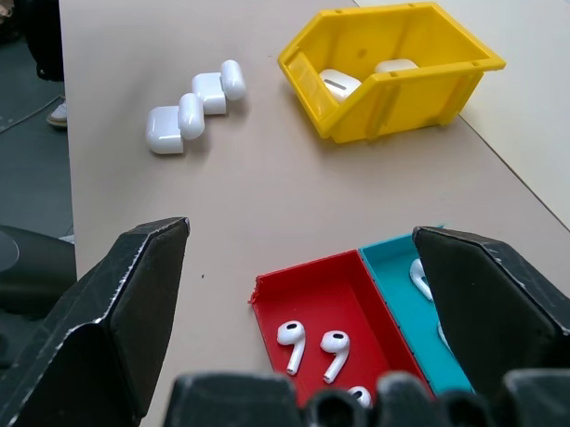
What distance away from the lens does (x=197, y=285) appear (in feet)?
0.79

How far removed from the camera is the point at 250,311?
0.763 ft

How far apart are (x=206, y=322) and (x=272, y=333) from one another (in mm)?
41

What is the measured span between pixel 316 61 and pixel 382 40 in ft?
0.25

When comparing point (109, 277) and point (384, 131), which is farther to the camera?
point (384, 131)

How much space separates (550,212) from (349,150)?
0.577 feet

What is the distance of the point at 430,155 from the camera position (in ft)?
1.11

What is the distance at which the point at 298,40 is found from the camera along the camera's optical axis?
34.2cm

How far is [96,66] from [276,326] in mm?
325

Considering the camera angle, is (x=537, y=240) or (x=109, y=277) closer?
(x=109, y=277)

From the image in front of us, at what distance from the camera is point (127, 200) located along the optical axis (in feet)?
0.90

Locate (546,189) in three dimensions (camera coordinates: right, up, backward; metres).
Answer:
(0.230, 0.021, -0.326)

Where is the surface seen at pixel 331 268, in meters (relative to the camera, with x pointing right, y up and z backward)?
(0.030, -0.036, -0.240)

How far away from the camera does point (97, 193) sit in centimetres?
27.6

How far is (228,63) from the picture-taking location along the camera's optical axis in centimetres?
34.5

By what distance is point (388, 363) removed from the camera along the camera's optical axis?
0.22m

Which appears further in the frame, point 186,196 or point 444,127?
point 444,127

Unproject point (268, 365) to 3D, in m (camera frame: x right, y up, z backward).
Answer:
(-0.010, -0.089, -0.214)

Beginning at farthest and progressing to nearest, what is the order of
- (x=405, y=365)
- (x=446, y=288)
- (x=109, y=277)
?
(x=405, y=365), (x=446, y=288), (x=109, y=277)

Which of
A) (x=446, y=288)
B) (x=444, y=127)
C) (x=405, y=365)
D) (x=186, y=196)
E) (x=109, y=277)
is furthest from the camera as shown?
(x=444, y=127)

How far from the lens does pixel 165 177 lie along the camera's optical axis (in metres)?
0.29

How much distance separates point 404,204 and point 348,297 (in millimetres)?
100

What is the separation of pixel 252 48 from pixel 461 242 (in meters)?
0.40
